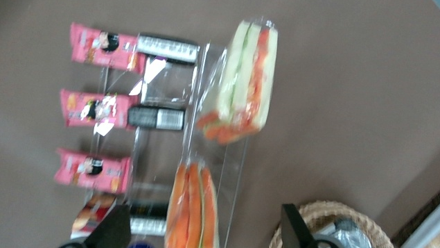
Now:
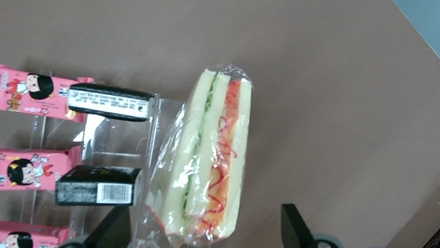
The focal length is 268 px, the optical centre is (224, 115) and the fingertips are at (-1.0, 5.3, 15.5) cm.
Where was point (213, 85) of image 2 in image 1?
[248, 32]
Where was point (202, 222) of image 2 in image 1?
[244, 114]
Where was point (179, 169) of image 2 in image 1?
[227, 80]
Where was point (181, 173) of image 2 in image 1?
[228, 83]
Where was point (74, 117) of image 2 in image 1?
[134, 68]
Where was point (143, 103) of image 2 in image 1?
[193, 48]
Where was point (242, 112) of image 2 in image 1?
[270, 51]
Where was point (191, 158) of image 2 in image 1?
[234, 75]
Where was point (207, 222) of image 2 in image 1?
[247, 113]
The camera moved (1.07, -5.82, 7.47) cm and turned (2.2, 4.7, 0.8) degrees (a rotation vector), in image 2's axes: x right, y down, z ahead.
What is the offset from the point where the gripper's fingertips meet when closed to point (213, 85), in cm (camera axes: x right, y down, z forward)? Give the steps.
Same point in image 1: (248, 32)
Lens distortion: small
Without the rotation = (248, 32) rotated by (-2.2, -4.7, -0.8) degrees = (225, 43)
Shift in y = 43 - 85 = -42 px
Pixels from centre = 43 - 115 = -72 px
Depth = (focal length · move down - pixels from centre · move ahead) / shift = (268 · (-5.82) - (-72) · 7.47) / (-42) = (-1559.76 - (-537.84)) / (-42) = -1021.92 / (-42) = 24.3 cm
Right of the camera = (x - centre x) · depth / focal length = (213 - 224) · 24.3 / 268 = -1.0 cm
Down from the camera = (y - centre y) · depth / focal length = (85 - 115) · 24.3 / 268 = -2.7 cm
Offset = (right, down, depth) - fingertips = (-1.0, -2.7, 24.3) - (-1.0, 5.3, 15.5) = (0.0, -8.0, 8.8) cm
Between the fingers? no
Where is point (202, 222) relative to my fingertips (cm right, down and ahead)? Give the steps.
Same point in image 1: (244, 114)
Lens distortion: small
Without the rotation = (244, 114) rotated by (-2.2, -4.7, -0.8) degrees = (222, 124)
Shift in y = 124 - 222 = -98 px
Pixels from centre = 124 - 115 = 9 px
Depth = (focal length · move down - pixels from centre · move ahead) / shift = (268 · (-5.82) - 9 · 7.47) / (-98) = (-1559.76 - 67.23) / (-98) = -1626.99 / (-98) = 16.6 cm
Right of the camera = (x - centre x) · depth / focal length = (202 - 224) · 16.6 / 268 = -1.4 cm
Down from the camera = (y - centre y) · depth / focal length = (222 - 115) · 16.6 / 268 = 6.6 cm
Offset = (right, down, depth) - fingertips = (-1.4, 6.6, 16.6) - (-1.0, 5.3, 15.5) = (-0.4, 1.3, 1.1) cm
Between the fingers? maybe
